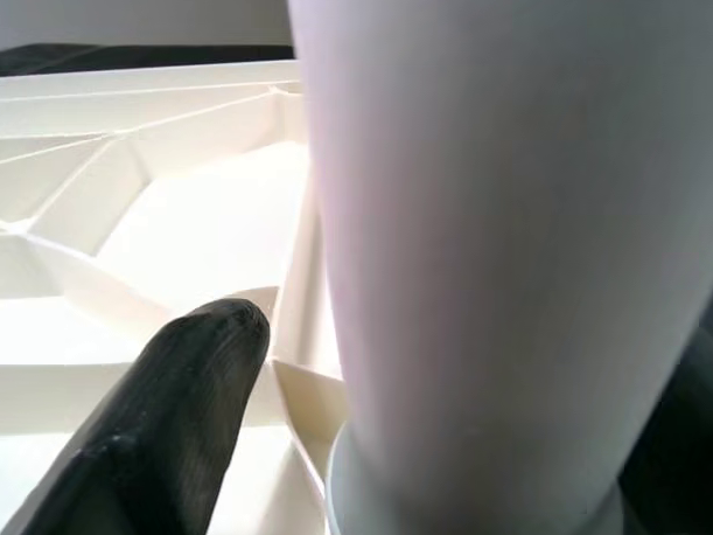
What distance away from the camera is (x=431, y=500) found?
62mm

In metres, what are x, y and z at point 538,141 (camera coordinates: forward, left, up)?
(0.040, -0.016, 0.011)

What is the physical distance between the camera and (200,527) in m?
0.063

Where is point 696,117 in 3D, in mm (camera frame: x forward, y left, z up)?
(40, -29, 13)

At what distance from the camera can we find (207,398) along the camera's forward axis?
0.220 ft

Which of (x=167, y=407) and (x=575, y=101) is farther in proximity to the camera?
(x=167, y=407)

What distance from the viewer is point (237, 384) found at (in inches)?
3.01

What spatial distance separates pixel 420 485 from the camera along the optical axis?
0.061 meters

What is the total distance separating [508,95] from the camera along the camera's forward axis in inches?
1.52

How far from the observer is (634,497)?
63 millimetres

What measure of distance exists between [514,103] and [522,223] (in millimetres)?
11

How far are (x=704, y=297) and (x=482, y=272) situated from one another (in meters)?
0.031

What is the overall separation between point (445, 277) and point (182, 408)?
0.039 metres

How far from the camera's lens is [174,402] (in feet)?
0.202

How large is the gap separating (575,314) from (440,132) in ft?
0.085

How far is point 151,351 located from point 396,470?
40mm

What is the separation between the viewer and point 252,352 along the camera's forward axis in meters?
0.085

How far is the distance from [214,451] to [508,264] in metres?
0.049

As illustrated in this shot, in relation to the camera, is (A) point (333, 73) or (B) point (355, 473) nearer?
(A) point (333, 73)

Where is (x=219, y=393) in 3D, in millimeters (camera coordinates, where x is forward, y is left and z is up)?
(71, 20, -19)
